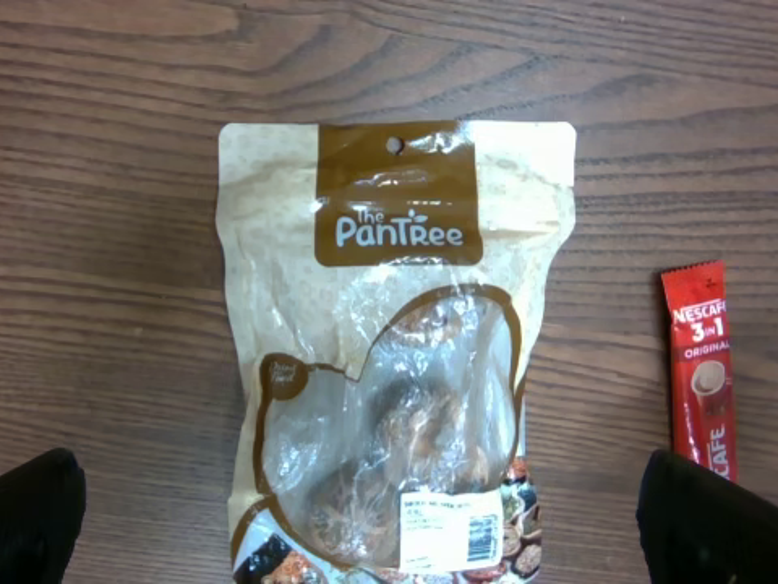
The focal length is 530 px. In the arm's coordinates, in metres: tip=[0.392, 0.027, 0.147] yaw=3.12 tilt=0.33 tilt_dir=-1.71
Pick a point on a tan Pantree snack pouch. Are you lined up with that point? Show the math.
Tan Pantree snack pouch: pixel (389, 357)
Where the gripper would land: (338, 332)
Offset right in the image ≈ 0.022 m
Offset up in the image ≈ -0.012 m
Image right, in the arm's axes = (cos(yaw), sin(yaw)) = (cos(3.12), sin(3.12)) = (-1.000, 0.022)
Image up, in the arm's axes = (-sin(yaw), cos(yaw)) = (-0.022, -1.000)
Move = offset right × image right + offset up × image up = 0.022 × (-1.000, 0.022) + (-0.012) × (-0.022, -1.000) = (-0.022, 0.012) m
New position = tip + move = (0.392, 0.027) + (-0.022, 0.012) = (0.370, 0.039) m
Distance to move = √((-0.022)² + 0.012²) = 0.025 m
Lined up (within 0.02 m)? 0.025 ≥ 0.02, so no
